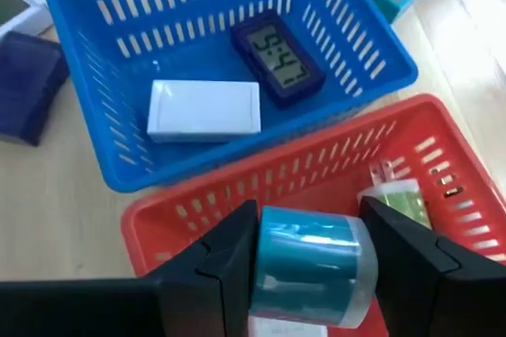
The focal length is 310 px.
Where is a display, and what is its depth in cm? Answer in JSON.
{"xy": [278, 58], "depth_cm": 20.0}
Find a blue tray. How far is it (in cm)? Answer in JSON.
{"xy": [124, 145], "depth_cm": 14.9}
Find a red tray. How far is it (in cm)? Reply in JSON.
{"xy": [458, 213], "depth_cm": 16.0}
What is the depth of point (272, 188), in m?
0.17
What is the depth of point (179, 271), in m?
0.06
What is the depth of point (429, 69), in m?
0.24
